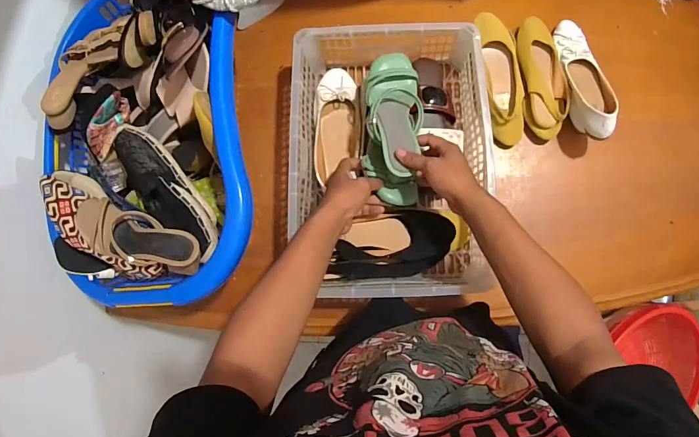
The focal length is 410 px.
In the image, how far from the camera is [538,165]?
710mm

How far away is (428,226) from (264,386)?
14.29 inches

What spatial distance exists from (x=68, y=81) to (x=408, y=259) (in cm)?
66.3

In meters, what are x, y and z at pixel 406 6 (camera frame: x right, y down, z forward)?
(0.116, -0.439, 0.758)

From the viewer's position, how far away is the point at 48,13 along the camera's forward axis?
0.578 metres

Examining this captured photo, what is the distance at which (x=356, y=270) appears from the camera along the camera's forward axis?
2.195ft

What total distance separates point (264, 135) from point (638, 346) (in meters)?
1.153

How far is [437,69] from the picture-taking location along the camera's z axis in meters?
0.706

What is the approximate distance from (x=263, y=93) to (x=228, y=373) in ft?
1.859

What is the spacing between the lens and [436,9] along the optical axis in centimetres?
74.9

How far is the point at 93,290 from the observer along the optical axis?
568mm

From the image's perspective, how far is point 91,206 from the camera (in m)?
0.532

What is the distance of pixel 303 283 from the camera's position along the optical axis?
49.4 centimetres

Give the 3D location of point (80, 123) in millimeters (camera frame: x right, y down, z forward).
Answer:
(-471, -144, 577)

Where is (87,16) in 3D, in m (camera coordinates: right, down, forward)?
(-0.541, -0.379, 0.617)

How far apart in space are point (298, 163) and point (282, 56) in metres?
0.283

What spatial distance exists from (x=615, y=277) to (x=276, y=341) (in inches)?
25.48

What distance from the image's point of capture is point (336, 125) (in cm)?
73.8
